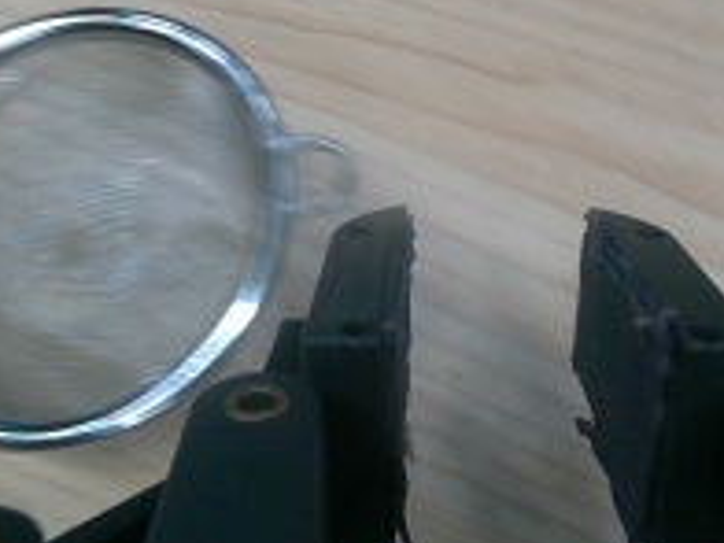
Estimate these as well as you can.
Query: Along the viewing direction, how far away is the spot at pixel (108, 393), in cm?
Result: It's roughly 13.6 cm from the lens.
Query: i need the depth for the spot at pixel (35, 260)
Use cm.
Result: Somewhere near 15.0 cm.
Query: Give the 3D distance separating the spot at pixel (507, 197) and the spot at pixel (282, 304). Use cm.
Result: It comes to 4.7 cm.
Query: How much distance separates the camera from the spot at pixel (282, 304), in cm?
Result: I'd say 14.4 cm.
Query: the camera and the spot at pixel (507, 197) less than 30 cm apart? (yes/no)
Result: yes
